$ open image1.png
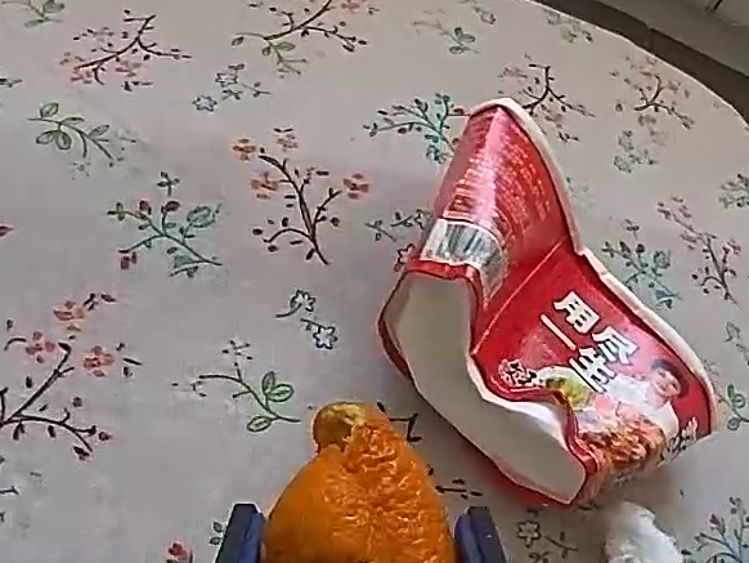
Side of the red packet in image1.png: right.
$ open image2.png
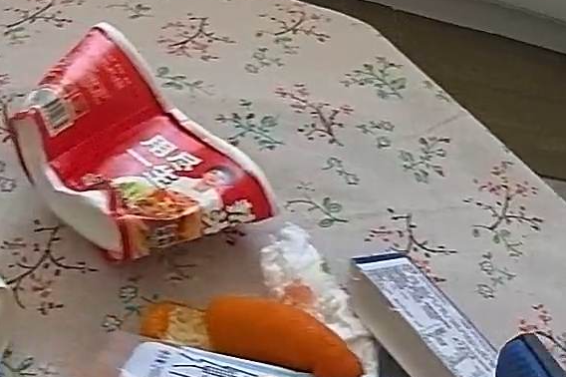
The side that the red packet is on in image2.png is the left.
